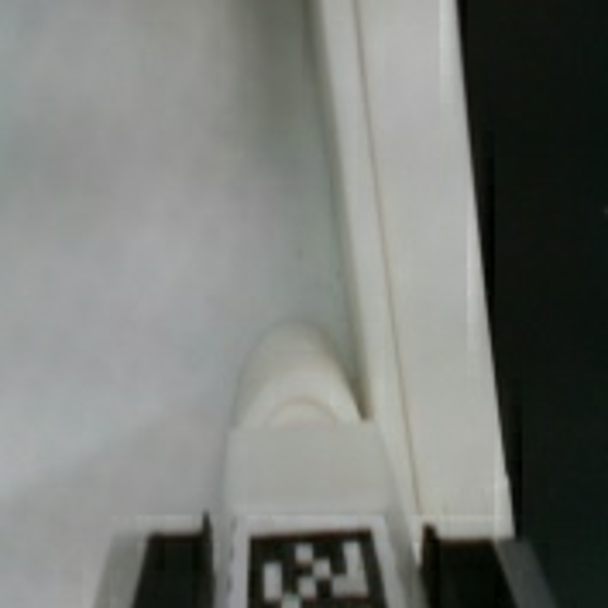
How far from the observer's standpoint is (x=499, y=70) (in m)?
0.15

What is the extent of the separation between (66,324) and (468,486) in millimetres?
105

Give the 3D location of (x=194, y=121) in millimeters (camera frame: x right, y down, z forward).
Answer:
(-29, -27, 140)

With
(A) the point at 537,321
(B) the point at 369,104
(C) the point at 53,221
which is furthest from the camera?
(A) the point at 537,321

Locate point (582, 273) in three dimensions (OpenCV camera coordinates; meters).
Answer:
(0.079, -0.005, 0.159)

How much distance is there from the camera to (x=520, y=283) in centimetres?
15.8

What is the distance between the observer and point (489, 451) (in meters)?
0.13

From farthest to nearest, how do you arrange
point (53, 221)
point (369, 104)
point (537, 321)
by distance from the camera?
point (537, 321)
point (53, 221)
point (369, 104)

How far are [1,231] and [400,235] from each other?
0.10 metres

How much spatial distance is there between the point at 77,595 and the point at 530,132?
14.6 centimetres

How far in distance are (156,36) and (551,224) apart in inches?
4.42

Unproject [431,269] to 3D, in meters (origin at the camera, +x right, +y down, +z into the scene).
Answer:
(0.029, -0.004, 0.123)

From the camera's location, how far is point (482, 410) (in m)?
0.13

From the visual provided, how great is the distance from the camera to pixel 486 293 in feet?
0.51

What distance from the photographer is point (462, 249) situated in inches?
4.85

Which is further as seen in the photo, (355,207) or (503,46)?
(503,46)

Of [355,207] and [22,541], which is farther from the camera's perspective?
[22,541]

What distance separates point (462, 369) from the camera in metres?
0.13

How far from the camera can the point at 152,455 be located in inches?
5.88

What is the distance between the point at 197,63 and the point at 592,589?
5.78 inches

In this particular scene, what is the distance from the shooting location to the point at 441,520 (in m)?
0.13

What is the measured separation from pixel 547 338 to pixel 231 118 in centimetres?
9.7

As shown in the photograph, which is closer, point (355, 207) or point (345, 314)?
point (355, 207)
